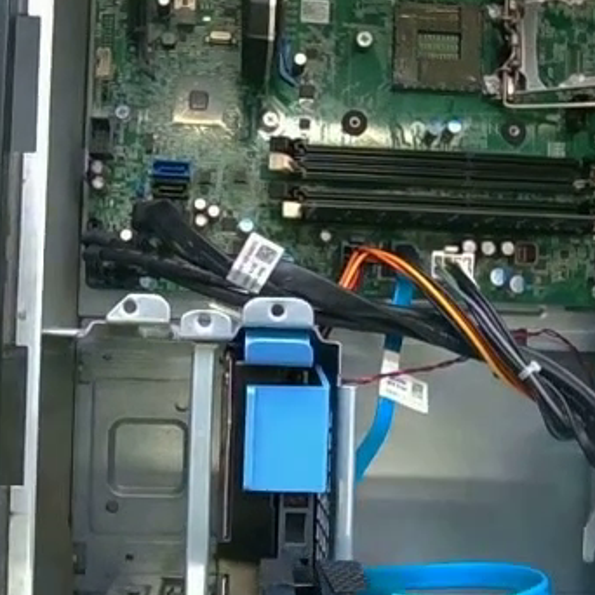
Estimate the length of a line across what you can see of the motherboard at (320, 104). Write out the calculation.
Real size ≈ 21.6 cm
Edges: (93, 104), (564, 104)
Size in pixels = 564 - 93 = 471 px
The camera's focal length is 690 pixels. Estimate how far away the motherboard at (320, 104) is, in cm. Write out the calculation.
Depth = focal length × real size / size in pixels = 690 × 21.6 / 471 = 31.6 cm
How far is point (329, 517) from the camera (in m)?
0.179
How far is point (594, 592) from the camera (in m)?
0.333
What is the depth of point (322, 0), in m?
0.316
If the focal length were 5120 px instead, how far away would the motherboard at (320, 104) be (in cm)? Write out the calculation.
Depth = focal length × real size / size in pixels = 5120 × 21.6 / 471 = 234.8 cm
